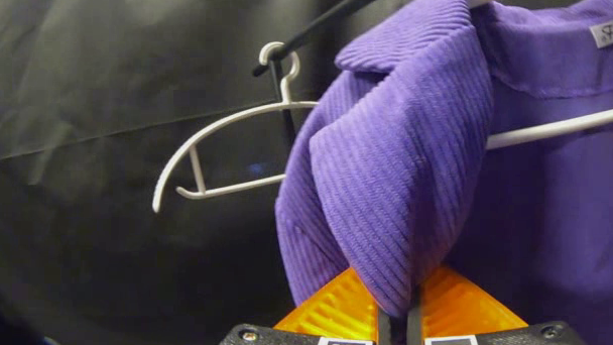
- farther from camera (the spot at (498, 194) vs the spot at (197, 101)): the spot at (197, 101)
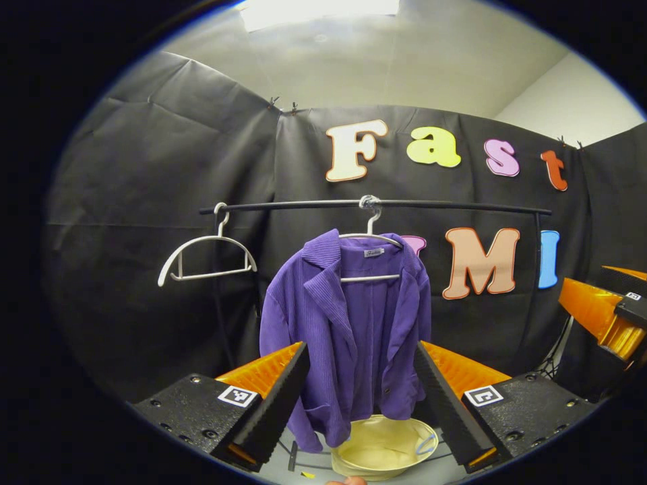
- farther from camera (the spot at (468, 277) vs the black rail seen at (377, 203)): the spot at (468, 277)
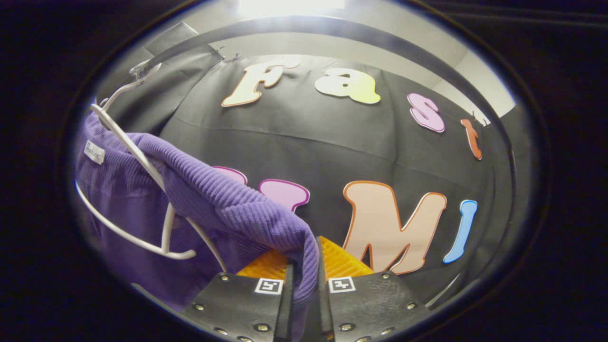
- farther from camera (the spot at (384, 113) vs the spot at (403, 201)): the spot at (384, 113)
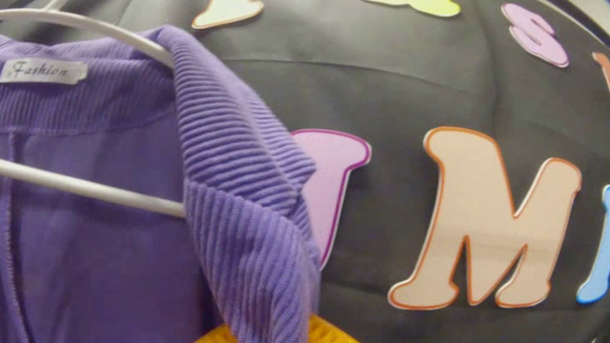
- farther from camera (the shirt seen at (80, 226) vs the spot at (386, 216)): the spot at (386, 216)
